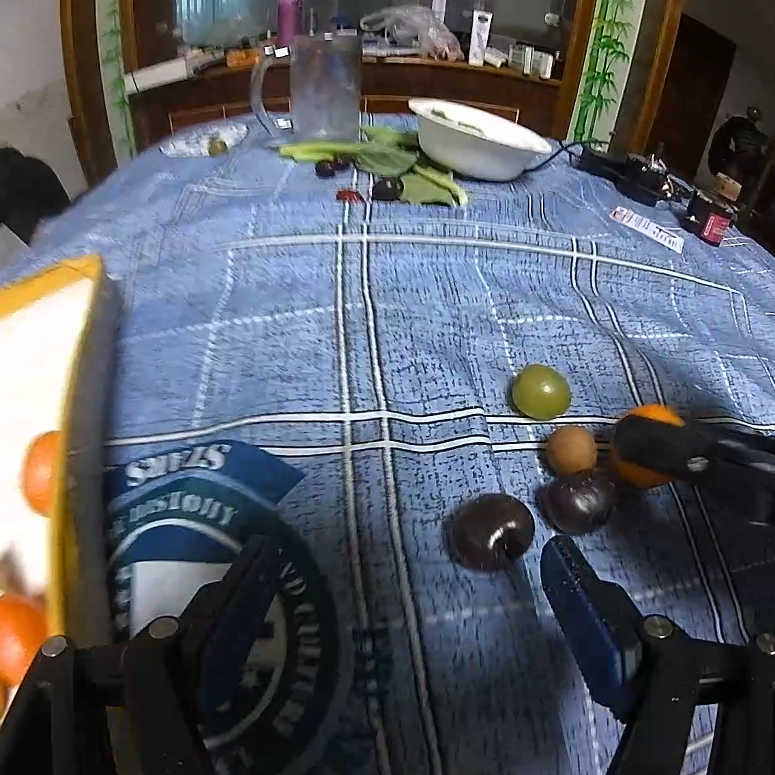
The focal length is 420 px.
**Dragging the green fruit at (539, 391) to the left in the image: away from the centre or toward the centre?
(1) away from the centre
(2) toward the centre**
2

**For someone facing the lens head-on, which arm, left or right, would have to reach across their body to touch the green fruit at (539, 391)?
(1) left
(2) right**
2

